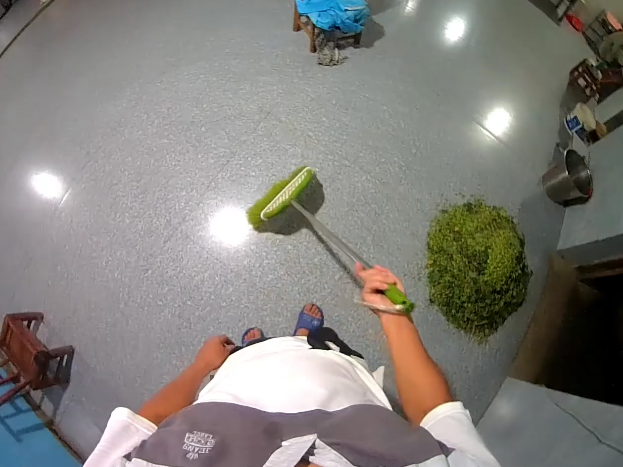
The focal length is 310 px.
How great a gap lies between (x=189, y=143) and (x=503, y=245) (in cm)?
176.5

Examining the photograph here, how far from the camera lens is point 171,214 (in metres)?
1.476

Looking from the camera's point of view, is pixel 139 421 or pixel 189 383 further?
pixel 189 383

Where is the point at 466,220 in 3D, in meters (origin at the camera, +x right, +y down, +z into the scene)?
(0.872, -0.068, 1.546)

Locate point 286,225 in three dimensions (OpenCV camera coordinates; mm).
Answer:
(-125, -38, 1521)

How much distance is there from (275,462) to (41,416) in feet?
6.170

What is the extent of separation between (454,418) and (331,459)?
218 mm

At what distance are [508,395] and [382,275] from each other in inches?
59.78

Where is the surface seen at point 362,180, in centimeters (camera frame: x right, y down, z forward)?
(27.1, -27.7, 157.5)

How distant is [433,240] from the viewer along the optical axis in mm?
1541

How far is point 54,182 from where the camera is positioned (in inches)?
58.00

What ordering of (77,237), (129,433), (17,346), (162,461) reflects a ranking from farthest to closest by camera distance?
(77,237) > (17,346) > (129,433) > (162,461)

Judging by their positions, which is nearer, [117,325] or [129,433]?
[129,433]

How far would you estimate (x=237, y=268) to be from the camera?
1.443 m

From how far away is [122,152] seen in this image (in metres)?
1.551

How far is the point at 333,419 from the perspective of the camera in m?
0.260

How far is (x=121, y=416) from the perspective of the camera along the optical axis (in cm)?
27.3

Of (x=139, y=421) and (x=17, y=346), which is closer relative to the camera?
(x=139, y=421)

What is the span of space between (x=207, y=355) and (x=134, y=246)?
1095 mm

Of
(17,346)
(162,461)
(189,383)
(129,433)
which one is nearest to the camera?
(162,461)

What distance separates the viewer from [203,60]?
1.701 m

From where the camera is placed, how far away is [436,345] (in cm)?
153.2

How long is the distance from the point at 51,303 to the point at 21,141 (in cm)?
156.2
